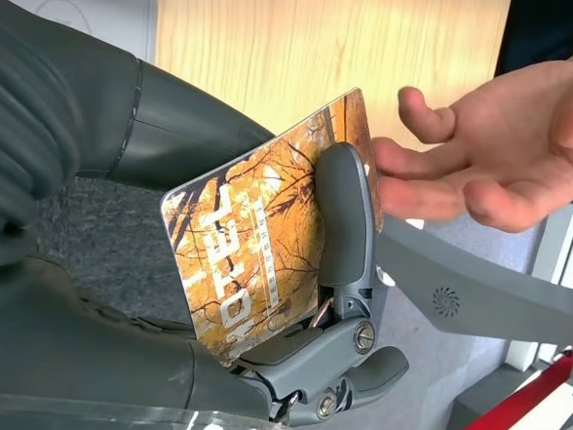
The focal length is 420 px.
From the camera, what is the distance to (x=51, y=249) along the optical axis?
102.8 centimetres

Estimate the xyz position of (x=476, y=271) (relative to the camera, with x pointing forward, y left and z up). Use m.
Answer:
(1.183, -0.555, -0.166)

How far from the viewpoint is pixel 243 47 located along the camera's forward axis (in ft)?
1.08

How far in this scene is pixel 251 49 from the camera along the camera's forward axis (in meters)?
0.33

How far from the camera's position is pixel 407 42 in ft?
1.44

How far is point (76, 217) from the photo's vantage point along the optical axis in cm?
104.3

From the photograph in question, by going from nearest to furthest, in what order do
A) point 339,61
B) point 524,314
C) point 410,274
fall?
point 339,61
point 524,314
point 410,274

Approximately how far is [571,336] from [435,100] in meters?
0.79

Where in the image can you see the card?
[266, 248]

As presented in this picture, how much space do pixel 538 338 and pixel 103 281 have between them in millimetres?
1129

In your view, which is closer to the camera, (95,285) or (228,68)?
(228,68)

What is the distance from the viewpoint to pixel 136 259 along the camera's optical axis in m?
1.18

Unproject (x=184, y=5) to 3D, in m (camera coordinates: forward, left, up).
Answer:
(0.294, 0.069, 0.144)

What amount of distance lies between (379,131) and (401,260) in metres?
0.94

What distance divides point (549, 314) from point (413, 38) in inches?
33.64

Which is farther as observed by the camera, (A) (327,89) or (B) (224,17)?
(A) (327,89)

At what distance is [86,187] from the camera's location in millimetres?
1031

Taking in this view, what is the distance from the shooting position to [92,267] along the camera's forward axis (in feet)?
3.63
